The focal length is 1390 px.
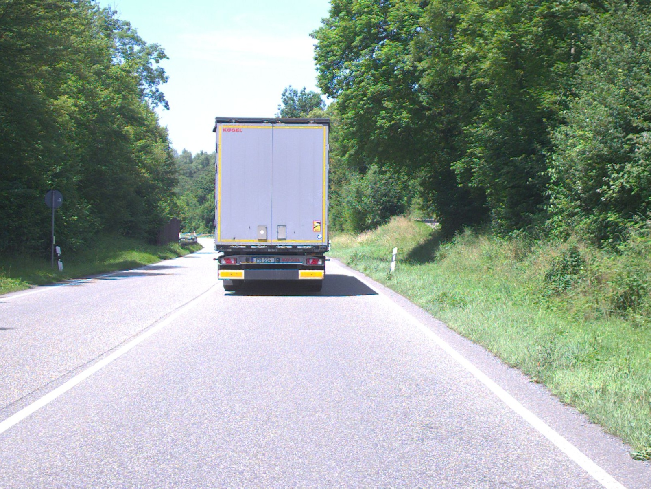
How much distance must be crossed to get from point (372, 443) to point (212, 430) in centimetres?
130

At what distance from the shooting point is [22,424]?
10828 mm

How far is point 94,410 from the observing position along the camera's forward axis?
11.7 meters

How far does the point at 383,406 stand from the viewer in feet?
40.4

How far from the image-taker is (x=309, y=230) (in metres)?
30.4

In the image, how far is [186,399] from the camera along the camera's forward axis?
12.5 metres

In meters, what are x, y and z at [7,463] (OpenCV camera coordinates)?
(-2.06, 1.41, 9.02)

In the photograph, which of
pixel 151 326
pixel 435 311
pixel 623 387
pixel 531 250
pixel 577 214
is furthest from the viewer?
pixel 531 250

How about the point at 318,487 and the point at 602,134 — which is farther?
the point at 602,134

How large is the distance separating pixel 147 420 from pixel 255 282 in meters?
19.6

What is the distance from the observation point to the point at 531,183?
136 feet

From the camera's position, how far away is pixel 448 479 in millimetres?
8748

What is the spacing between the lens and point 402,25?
181 ft

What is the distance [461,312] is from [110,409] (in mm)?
13014

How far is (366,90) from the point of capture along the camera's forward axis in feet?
185

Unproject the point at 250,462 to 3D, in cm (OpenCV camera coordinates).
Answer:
(-50, 143, 924)

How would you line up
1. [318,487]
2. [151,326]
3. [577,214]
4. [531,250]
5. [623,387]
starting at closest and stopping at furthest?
[318,487], [623,387], [151,326], [577,214], [531,250]

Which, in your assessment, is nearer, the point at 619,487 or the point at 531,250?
the point at 619,487

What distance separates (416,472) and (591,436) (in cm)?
228

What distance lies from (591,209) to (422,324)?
1195 cm

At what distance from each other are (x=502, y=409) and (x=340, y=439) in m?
2.43

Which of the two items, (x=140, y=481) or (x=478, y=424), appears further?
(x=478, y=424)

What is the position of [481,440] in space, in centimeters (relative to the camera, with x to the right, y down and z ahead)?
(116, 145, 1039)
